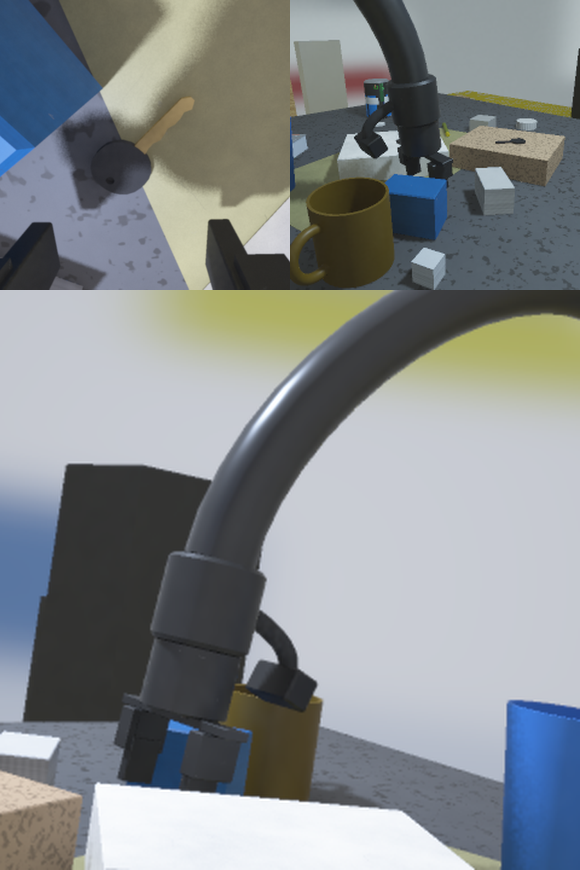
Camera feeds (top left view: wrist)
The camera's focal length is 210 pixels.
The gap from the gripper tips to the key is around four centimetres.
